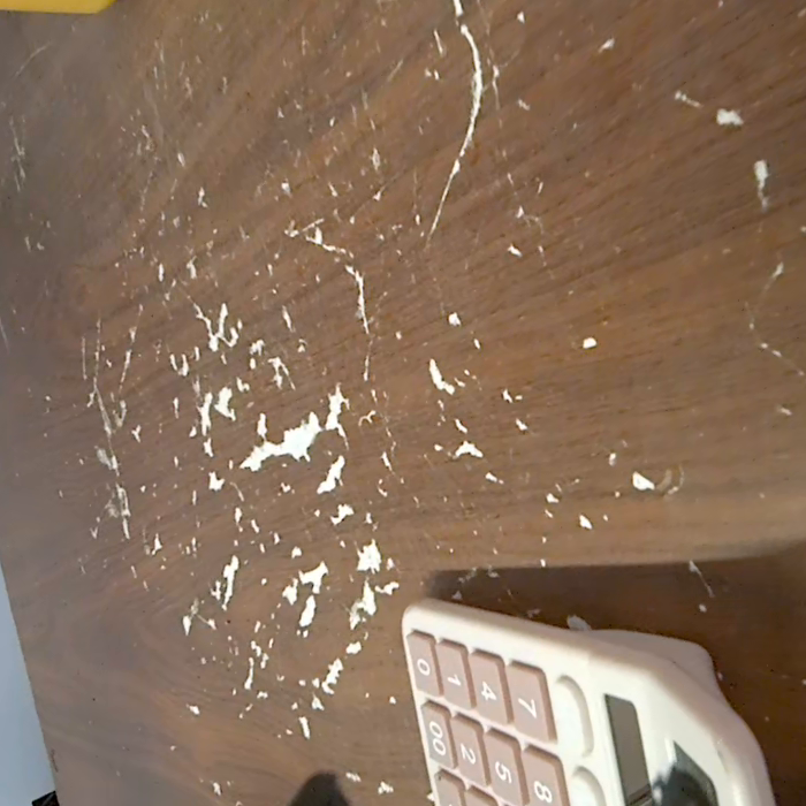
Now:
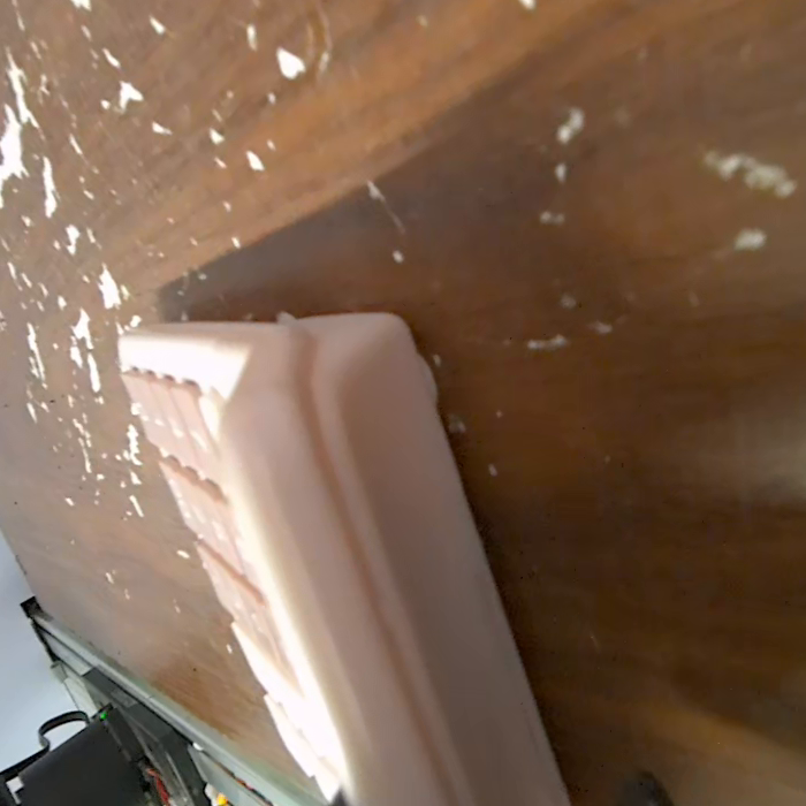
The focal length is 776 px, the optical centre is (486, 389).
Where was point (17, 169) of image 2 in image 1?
[297, 453]
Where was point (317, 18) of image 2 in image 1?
[675, 468]
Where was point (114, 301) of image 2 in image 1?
[371, 566]
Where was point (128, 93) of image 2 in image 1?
[467, 449]
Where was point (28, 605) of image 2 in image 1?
[42, 802]
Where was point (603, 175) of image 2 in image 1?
out of view
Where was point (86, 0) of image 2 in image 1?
[452, 389]
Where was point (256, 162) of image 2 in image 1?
[585, 523]
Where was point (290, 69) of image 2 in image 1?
[641, 485]
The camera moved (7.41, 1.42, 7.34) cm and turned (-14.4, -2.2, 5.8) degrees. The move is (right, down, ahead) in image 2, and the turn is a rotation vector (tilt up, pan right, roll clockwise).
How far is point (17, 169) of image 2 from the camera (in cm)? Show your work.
Match in image 1: (297, 453)
Lens distortion: small, but non-square pixels can throw off triangulation
Depth by eye ≈ 22.6 cm
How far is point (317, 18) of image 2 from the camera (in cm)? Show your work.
Match in image 1: (675, 468)
Lens distortion: small, but non-square pixels can throw off triangulation
Depth by eye ≈ 10.7 cm
